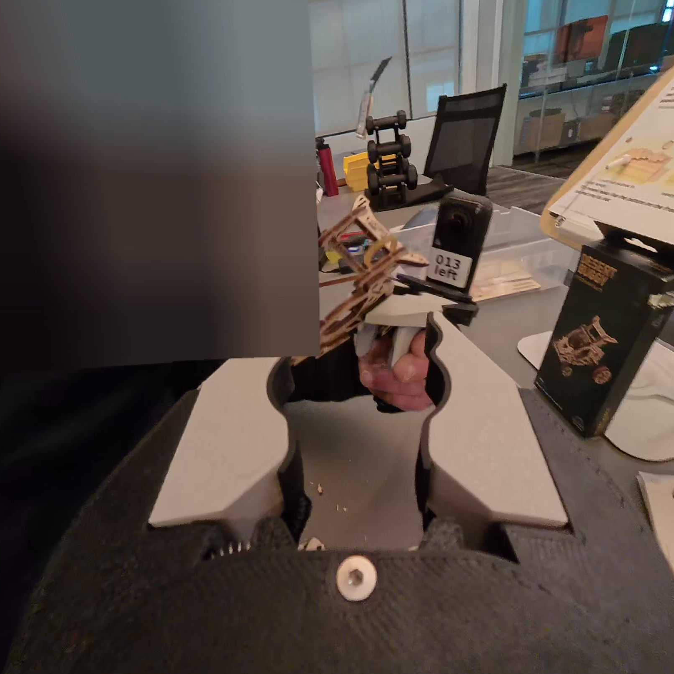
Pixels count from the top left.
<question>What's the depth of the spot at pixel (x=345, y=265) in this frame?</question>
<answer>80.0 cm</answer>
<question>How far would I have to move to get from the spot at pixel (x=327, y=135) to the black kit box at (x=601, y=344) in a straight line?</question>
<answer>525.9 cm</answer>
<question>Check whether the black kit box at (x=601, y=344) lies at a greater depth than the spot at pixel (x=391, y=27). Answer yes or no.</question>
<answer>no</answer>
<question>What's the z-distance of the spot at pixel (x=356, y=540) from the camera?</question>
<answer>30.2 cm</answer>
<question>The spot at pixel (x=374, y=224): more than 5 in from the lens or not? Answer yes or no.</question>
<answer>yes</answer>
